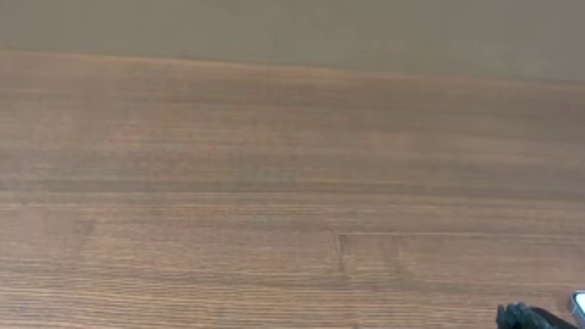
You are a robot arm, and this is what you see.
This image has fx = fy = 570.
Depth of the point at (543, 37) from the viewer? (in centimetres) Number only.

64.3

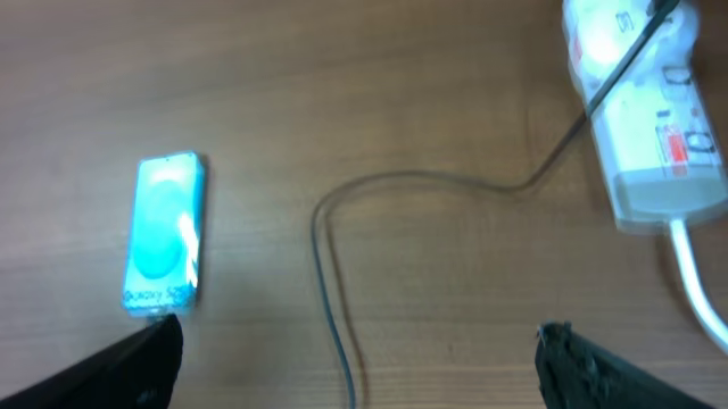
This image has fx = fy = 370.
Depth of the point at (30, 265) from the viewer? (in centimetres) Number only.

36.8

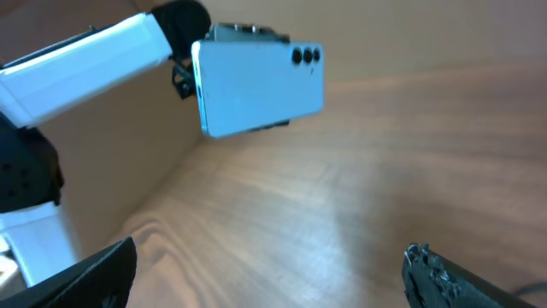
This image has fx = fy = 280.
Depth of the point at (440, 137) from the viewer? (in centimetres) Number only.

46.3

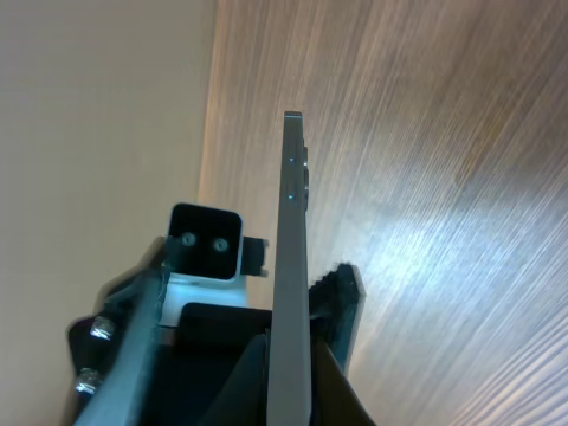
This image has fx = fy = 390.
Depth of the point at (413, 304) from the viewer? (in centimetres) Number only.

43.4

